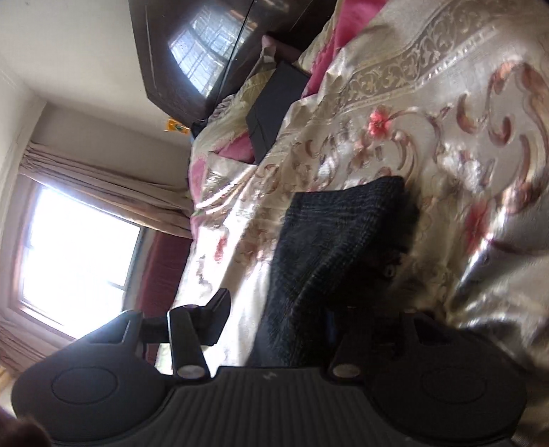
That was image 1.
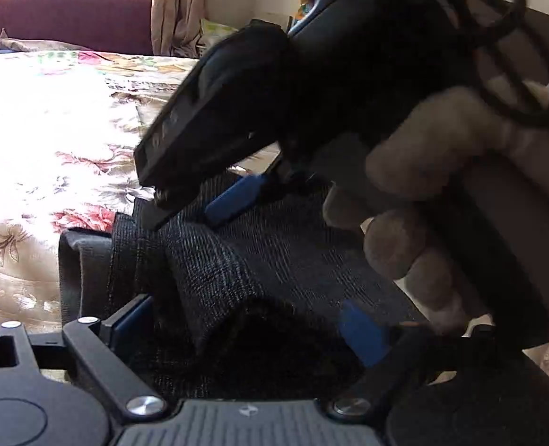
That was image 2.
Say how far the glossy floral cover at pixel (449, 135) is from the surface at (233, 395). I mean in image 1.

11.8 centimetres

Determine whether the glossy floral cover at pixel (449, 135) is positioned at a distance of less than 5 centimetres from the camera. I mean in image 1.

no

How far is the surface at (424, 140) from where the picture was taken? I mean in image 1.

11.0 centimetres

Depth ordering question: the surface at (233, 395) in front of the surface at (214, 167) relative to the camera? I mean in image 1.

yes

